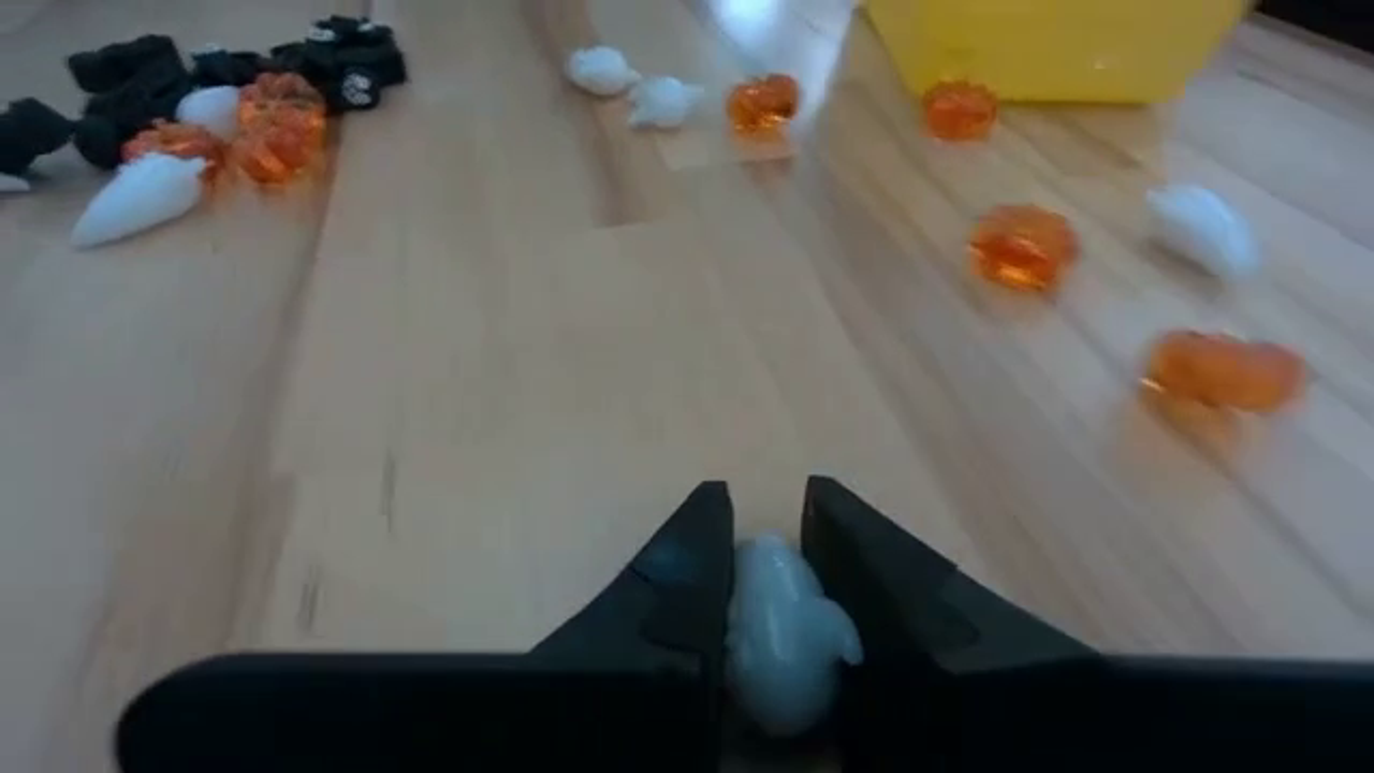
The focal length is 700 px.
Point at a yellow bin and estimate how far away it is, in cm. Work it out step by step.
Pixel: (1053, 50)
Edge pixels: (889, 51), (1211, 51)
Size in pixels = 1211 - 889 = 322 px
Physical size ≈ 10.1 cm
Depth = focal length · physical size / size in pixels = 700 · 10.1 / 322 = 22.0 cm
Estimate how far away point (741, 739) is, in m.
0.08
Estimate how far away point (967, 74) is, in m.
0.22
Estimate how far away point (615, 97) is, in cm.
20.0
